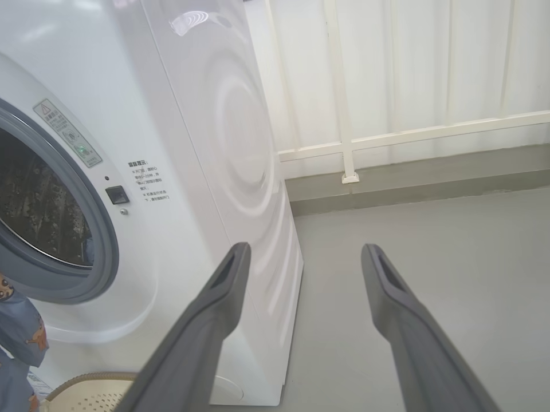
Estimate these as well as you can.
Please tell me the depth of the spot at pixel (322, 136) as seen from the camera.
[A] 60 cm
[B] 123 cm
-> [B]
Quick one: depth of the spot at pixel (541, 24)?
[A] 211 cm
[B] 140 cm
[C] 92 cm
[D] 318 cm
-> [C]
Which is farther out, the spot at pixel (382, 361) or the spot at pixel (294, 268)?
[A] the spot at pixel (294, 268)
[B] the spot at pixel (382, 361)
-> [A]
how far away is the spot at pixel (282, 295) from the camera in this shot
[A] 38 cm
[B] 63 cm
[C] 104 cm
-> [B]
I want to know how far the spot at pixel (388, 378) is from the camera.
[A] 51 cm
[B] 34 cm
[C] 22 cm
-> [A]
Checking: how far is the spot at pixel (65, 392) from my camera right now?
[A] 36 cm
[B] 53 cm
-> [B]
